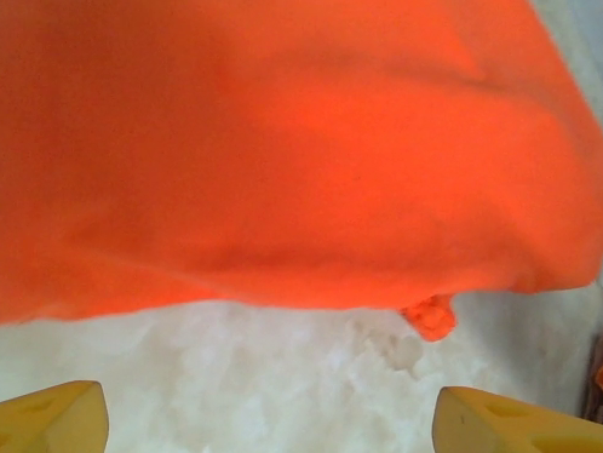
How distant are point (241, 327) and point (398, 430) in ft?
0.497

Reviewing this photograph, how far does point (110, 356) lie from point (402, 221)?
0.165m

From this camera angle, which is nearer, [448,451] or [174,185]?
[448,451]

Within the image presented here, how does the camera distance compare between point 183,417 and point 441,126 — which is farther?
point 441,126

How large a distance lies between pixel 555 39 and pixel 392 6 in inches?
12.74

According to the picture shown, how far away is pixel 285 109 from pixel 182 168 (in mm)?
59

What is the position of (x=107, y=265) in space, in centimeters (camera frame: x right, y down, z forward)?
(-7.0, 1.4, 16.6)

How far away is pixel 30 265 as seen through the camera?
153 mm

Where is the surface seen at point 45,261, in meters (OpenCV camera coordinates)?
(-0.087, 0.012, 0.155)

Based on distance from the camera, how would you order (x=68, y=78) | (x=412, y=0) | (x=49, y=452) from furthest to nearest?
(x=412, y=0) → (x=68, y=78) → (x=49, y=452)

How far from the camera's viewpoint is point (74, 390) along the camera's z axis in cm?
8.1

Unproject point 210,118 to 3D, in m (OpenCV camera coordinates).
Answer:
(-0.037, -0.044, 0.192)

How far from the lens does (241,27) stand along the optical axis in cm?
20.4

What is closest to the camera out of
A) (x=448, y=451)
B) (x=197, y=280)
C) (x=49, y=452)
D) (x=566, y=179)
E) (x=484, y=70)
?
(x=49, y=452)

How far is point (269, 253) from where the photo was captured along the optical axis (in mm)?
207

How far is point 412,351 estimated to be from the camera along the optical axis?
12.97 inches

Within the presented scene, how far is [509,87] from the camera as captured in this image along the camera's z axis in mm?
317

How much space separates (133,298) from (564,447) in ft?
0.480

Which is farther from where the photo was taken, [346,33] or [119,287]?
[346,33]

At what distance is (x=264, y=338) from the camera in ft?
0.804

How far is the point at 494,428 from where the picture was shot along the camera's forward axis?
0.074 m

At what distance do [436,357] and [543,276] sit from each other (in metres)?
0.103

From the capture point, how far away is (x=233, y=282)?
0.197m
